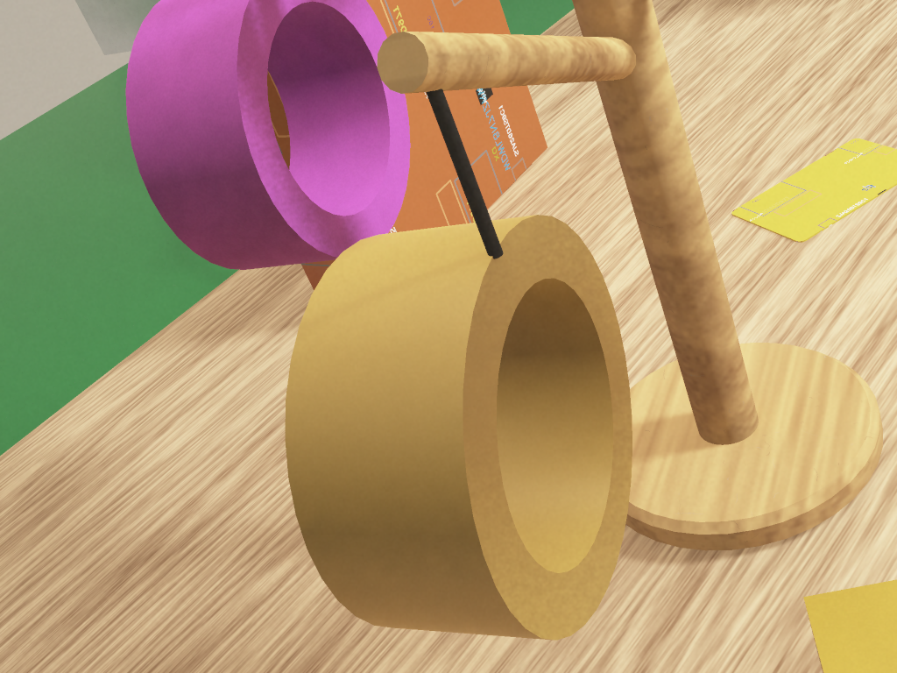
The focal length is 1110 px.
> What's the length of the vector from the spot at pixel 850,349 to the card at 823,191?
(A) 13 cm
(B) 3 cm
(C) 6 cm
A
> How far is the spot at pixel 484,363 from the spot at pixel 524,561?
5 cm
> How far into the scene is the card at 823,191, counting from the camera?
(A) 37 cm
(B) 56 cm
B
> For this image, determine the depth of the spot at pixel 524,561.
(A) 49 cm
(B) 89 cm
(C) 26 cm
C
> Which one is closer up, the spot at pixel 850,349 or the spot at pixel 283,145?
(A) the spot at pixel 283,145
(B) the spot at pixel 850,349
B
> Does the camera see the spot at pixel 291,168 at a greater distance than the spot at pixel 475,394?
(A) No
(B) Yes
B
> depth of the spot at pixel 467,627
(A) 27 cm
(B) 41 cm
A
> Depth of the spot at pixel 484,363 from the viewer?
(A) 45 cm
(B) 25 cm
B
